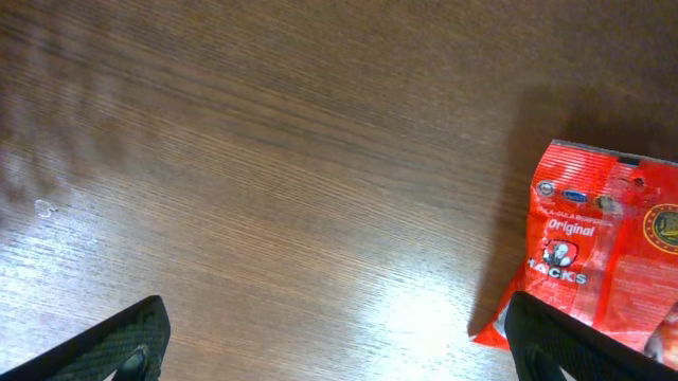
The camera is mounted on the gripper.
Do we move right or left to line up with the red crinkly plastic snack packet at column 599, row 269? right
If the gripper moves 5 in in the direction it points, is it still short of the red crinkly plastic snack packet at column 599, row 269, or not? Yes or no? no
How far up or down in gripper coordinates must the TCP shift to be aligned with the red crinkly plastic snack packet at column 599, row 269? down 2.1 in
